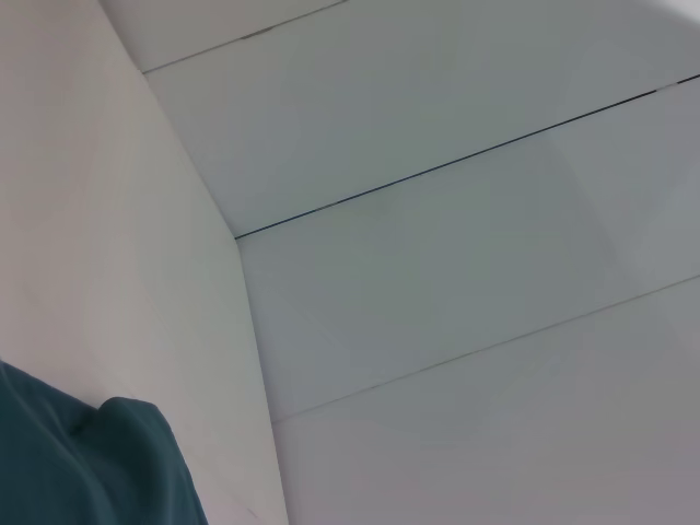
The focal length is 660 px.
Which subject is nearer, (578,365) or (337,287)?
(578,365)

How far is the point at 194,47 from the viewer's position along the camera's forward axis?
0.94 m

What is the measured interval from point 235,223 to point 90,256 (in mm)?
676

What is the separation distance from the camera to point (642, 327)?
0.99m

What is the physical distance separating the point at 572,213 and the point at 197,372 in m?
0.70

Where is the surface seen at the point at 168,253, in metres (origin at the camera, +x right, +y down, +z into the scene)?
(-0.202, -0.016, 0.779)

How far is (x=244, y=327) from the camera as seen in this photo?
1.07m

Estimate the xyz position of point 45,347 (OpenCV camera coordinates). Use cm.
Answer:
(-18.8, 5.1, 42.5)

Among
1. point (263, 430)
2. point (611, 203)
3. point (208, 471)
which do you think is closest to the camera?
point (208, 471)

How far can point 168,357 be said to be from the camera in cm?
65.4

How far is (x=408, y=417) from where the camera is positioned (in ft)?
3.24

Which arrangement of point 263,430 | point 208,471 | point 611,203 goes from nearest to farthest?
point 208,471 < point 263,430 < point 611,203

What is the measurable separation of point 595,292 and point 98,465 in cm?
83.5

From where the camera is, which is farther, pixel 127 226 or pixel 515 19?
pixel 515 19

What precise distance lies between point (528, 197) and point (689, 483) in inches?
20.15

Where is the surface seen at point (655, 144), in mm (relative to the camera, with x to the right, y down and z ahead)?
(541, -212, 1164)

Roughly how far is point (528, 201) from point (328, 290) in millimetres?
377

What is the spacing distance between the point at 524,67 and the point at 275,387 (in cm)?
66.6

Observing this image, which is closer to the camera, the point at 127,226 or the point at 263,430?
the point at 127,226

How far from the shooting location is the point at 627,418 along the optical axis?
0.92 meters

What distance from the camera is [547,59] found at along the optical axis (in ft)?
3.64

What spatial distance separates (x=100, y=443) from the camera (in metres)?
0.41

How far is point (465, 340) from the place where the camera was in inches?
40.77
